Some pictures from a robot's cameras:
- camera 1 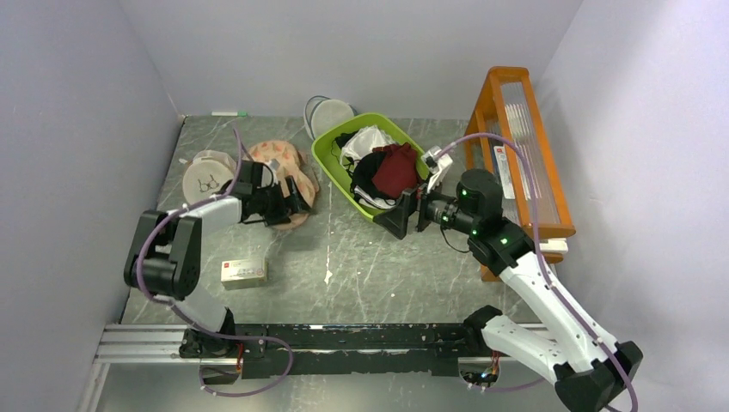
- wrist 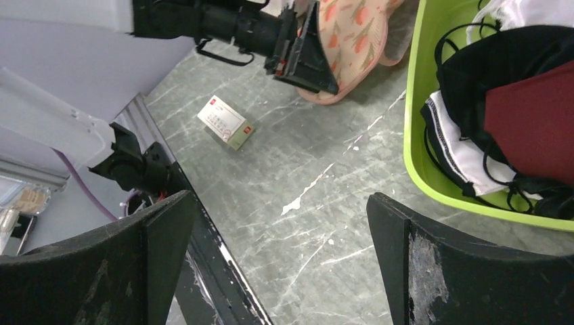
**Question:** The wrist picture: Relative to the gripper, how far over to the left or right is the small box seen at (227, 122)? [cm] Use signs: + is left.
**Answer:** 11.1

